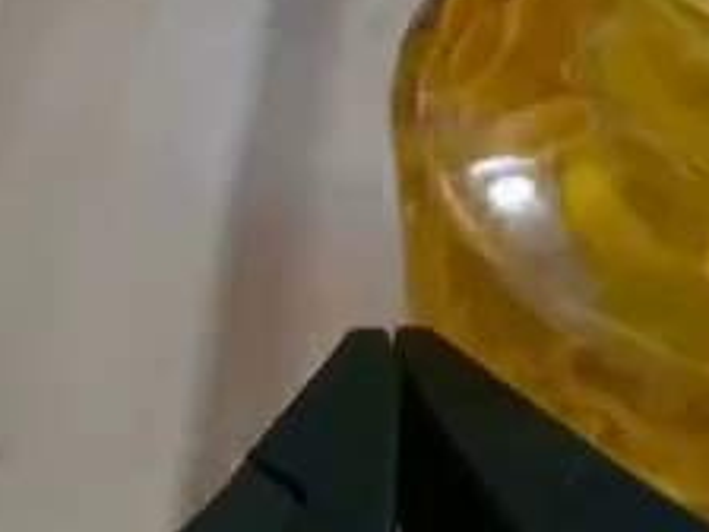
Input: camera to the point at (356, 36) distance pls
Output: around 21.3 cm
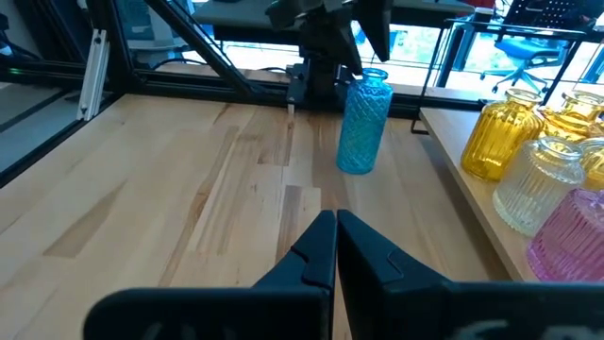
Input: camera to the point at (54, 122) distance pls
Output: around 46.0 cm
